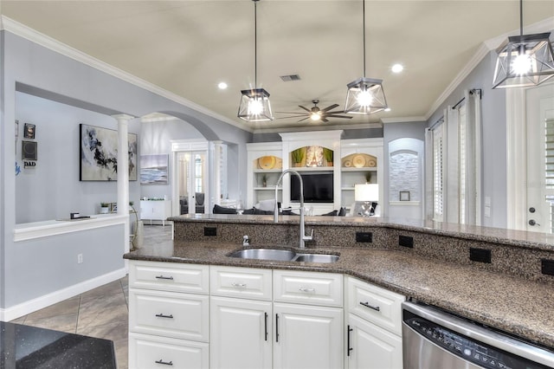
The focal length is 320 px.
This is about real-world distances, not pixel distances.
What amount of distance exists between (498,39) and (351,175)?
16.4ft

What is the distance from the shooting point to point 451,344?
3.79ft

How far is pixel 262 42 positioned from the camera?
318cm

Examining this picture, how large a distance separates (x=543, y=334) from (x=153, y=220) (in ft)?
30.1

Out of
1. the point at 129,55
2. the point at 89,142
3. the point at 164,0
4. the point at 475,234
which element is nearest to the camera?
the point at 475,234

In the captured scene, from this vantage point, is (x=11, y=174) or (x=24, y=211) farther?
(x=24, y=211)

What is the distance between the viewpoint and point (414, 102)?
18.6 feet

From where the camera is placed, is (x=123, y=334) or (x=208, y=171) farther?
(x=208, y=171)

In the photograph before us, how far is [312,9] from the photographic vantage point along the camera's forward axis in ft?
8.55

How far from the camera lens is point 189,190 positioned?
8.69 m

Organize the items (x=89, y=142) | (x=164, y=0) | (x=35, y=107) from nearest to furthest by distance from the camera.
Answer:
(x=164, y=0), (x=35, y=107), (x=89, y=142)

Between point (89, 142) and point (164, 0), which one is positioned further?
point (89, 142)

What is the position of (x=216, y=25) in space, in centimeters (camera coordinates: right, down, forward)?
(-54, -142, 287)

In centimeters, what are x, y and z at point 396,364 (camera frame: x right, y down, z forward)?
(52, 78, 140)

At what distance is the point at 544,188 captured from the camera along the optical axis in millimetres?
2770

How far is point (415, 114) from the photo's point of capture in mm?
6734

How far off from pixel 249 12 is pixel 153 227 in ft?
24.3

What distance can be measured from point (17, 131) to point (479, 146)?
5.47 metres

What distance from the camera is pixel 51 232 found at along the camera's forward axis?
11.3ft

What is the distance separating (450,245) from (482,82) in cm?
246

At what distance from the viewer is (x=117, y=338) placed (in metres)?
2.73

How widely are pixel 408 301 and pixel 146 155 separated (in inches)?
339

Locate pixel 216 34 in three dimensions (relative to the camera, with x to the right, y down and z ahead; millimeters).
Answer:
(-568, -1418, 3033)
